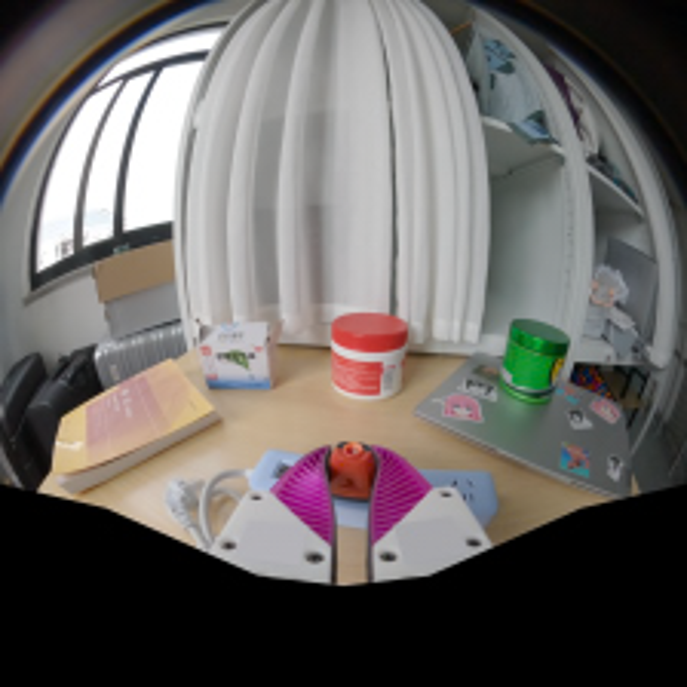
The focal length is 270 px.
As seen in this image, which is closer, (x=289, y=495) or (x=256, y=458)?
(x=289, y=495)

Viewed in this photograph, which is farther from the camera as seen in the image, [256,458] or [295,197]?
[295,197]

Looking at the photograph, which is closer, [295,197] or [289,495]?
[289,495]

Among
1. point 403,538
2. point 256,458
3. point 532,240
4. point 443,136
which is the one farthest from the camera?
point 532,240

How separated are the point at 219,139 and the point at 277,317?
31.5 cm

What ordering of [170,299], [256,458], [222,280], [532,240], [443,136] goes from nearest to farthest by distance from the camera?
[256,458] → [443,136] → [222,280] → [532,240] → [170,299]

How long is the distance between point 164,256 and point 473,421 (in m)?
0.798

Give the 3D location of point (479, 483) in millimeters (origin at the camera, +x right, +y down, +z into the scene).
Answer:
(104, 107, 165)

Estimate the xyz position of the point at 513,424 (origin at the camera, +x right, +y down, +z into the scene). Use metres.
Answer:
(0.189, 0.091, 0.245)

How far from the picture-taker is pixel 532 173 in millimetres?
436

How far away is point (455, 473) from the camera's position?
17.7 centimetres

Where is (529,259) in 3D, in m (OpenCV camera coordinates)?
(0.487, -0.220, 0.556)

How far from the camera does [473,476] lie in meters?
0.172

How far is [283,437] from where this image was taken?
0.270 meters

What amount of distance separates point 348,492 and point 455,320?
30.9 centimetres

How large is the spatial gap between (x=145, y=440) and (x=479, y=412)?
0.370 metres

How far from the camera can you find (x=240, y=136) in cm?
29.5

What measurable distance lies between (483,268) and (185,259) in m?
0.520

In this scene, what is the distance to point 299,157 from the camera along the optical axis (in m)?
0.312

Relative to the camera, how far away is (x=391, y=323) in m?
0.334

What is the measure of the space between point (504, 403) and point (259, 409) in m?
0.304

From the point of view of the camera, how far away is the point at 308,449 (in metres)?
0.253

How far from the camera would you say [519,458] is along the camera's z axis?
0.200 m
